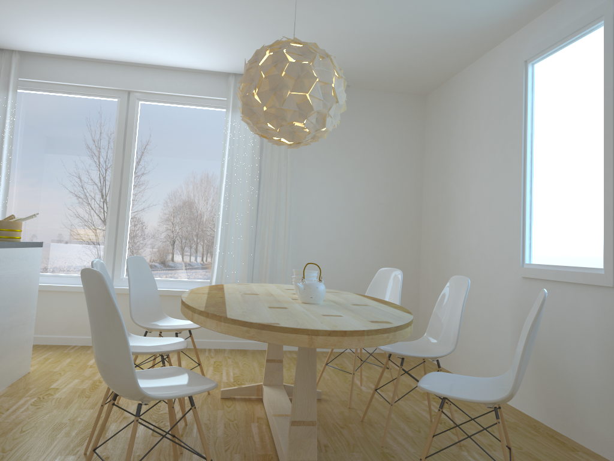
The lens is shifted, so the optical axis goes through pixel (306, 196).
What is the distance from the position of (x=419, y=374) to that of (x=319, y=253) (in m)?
1.53

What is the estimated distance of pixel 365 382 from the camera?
414cm

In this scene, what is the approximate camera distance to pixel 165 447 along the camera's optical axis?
2.62m

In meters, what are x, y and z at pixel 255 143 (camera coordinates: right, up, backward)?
(-0.52, 0.54, -5.29)

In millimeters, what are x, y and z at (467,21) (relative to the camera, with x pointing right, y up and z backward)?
(1158, 1267, -3832)

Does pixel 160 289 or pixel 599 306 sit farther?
pixel 160 289

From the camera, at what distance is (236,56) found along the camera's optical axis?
482 centimetres

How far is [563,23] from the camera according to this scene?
3414mm

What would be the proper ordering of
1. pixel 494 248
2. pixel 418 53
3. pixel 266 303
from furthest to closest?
pixel 418 53 → pixel 494 248 → pixel 266 303

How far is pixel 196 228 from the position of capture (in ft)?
17.3

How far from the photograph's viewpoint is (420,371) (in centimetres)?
461

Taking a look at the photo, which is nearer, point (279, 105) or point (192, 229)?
point (279, 105)

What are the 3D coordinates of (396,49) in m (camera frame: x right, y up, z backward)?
(0.75, 1.23, -4.44)

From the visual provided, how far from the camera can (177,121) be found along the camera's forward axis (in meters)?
5.34

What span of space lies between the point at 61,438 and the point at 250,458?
0.97 metres

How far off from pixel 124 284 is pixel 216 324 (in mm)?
3277

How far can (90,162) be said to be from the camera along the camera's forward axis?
17.0 feet

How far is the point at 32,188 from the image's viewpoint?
506cm

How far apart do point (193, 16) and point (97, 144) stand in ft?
6.19

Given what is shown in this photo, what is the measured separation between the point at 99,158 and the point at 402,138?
3078 millimetres

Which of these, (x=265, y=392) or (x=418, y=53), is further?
(x=418, y=53)

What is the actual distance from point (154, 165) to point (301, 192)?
1.49 m

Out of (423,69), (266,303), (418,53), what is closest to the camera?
(266,303)
